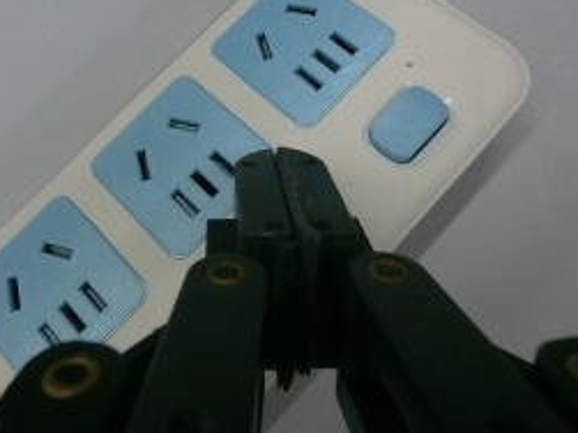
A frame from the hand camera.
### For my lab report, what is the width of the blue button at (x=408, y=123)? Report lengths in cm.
1.3 centimeters

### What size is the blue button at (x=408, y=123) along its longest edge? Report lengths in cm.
1.9 centimeters

